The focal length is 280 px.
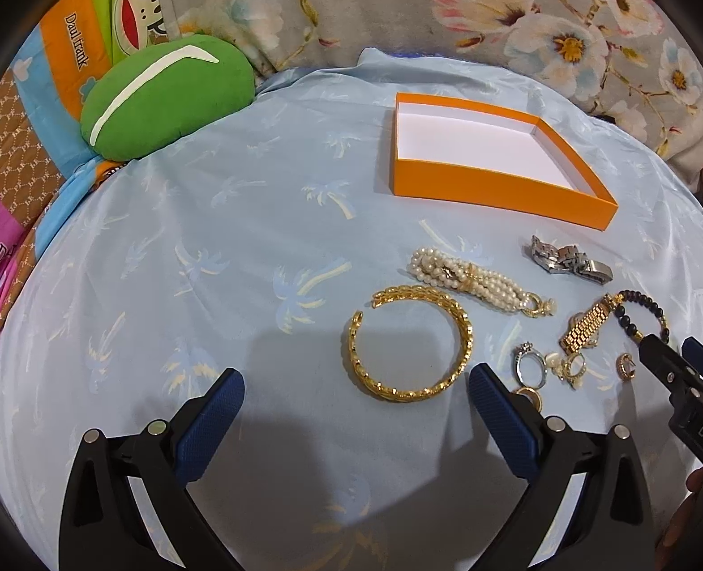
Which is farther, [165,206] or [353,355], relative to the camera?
[165,206]

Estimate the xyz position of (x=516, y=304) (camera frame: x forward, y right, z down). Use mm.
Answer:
(126, 87, 10)

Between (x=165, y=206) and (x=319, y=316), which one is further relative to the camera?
(x=165, y=206)

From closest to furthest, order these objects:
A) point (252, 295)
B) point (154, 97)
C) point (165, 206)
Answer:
point (252, 295) < point (165, 206) < point (154, 97)

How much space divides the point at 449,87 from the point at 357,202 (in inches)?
12.73

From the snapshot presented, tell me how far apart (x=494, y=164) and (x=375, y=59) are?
29.9cm

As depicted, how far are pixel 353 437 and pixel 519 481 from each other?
7.8 cm

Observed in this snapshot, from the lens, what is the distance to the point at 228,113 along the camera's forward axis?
37.8cm

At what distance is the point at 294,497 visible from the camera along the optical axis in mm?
85

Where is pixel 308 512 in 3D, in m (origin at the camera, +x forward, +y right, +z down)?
(0.081, -0.017, 0.090)

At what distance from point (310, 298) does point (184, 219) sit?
0.14 meters

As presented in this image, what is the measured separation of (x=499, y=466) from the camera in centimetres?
8.6

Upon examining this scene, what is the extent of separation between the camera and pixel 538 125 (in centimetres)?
26.8

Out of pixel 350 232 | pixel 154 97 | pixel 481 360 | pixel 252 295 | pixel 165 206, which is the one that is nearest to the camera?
pixel 481 360

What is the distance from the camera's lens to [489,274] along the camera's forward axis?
136mm

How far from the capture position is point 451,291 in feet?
0.47

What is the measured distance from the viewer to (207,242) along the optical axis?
0.577ft

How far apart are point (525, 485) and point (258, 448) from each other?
0.389 ft

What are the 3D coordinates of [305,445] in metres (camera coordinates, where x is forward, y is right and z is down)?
(0.099, -0.019, 0.066)

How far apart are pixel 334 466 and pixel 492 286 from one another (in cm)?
11.5

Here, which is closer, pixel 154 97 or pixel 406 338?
pixel 406 338

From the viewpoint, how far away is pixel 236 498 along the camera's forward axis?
0.08 meters

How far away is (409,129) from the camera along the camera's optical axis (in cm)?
27.5
